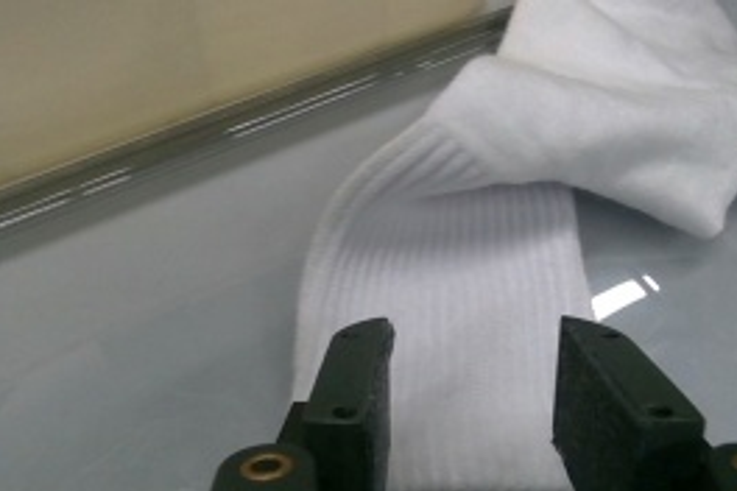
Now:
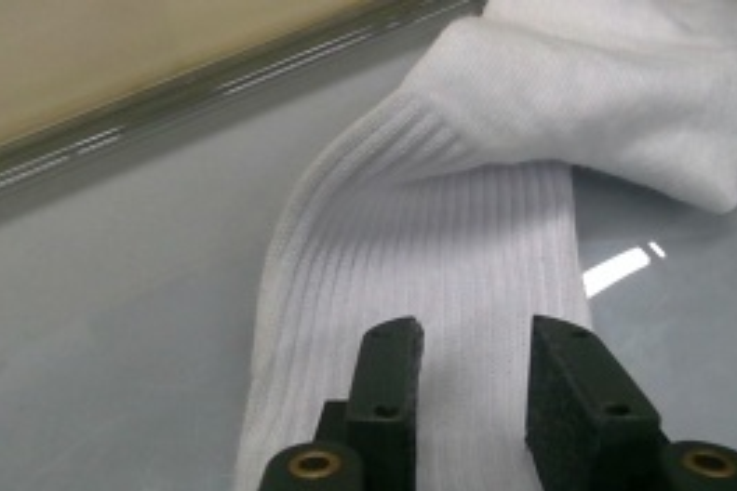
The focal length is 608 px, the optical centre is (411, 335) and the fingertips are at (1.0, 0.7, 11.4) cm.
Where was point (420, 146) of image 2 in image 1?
[440, 168]
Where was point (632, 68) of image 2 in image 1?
[629, 105]
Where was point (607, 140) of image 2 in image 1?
[604, 168]
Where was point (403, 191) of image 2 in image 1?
[423, 206]
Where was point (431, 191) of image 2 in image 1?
[448, 206]
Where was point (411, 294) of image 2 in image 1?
[434, 296]
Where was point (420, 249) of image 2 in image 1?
[440, 257]
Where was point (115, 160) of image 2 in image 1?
[148, 189]
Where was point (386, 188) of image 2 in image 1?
[409, 203]
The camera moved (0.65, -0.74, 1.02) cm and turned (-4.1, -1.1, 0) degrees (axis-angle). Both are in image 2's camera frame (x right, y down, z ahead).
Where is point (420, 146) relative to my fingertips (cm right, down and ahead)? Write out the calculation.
Match in image 1: (440, 168)
Lens distortion: small
Without the rotation = (440, 168) rotated by (4.1, 1.1, 0) degrees = (453, 120)
Disparity in x = 453 - 420 = 33 px
Pixels from centre = 453 - 411 = 42 px
Depth = (focal length × move right - pixels from centre × move ahead) / disparity = (608 × 0.65 - 42 × 1.02) / 33 = (395.2 - 42.84) / 33 = 352.36 / 33 = 10.7 cm
Right of the camera = (x - centre x) × depth / focal length = (420 - 411) × 10.7 / 608 = 0.2 cm
Down from the camera = (y - centre y) × depth / focal length = (146 - 335) × 10.7 / 608 = -3.3 cm
From the fingertips = (right, down, depth) - fingertips = (0.2, -3.3, 10.7) - (1.0, 0.7, 11.4) = (-0.8, -4.0, -0.7) cm
Between the fingers? no
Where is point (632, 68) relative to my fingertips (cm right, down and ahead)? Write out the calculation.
Match in image 1: (629, 105)
Lens distortion: small, but the point shifts too little to triangulate reliably
Estimated depth ≈ 13.9 cm
Right of the camera = (x - centre x) × depth / focal length = (632 - 411) × 13.9 / 608 = 5.1 cm
Down from the camera = (y - centre y) × depth / focal length = (68 - 335) × 13.9 / 608 = -6.1 cm
From the fingertips = (right, down, depth) - fingertips = (5.1, -6.1, 13.9) - (1.0, 0.7, 11.4) = (4.1, -6.8, 2.5) cm
Between the fingers? no
